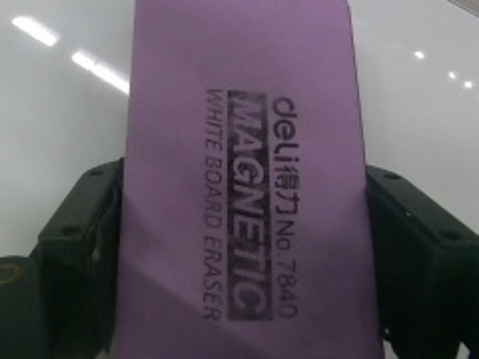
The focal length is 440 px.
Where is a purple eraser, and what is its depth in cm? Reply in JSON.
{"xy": [246, 338], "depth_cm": 7.3}
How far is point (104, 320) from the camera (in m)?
0.071
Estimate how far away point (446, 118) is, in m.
0.130
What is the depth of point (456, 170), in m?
0.126
